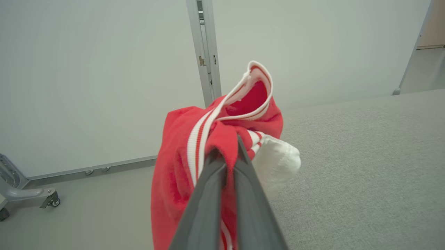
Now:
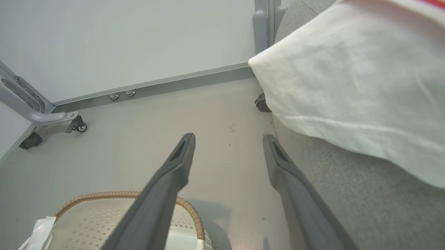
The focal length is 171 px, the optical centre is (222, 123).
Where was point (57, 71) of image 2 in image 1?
[43, 151]
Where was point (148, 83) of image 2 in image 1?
[124, 161]
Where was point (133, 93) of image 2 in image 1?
[107, 168]
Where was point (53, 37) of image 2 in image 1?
[49, 127]
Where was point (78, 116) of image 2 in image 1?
[55, 192]
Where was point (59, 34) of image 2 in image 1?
[55, 126]
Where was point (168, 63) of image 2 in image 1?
[143, 147]
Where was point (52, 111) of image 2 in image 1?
[26, 185]
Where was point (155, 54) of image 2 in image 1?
[133, 141]
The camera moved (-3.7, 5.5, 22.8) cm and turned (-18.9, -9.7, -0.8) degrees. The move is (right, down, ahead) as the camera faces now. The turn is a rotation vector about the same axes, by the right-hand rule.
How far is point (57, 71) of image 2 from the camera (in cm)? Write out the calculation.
Same point in image 1: (43, 151)
Lens distortion: too large to triangulate
Estimated depth ~ 63.7 cm
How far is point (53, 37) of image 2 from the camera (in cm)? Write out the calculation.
Same point in image 1: (49, 127)
Lens distortion: too large to triangulate
Estimated depth ~ 54.4 cm
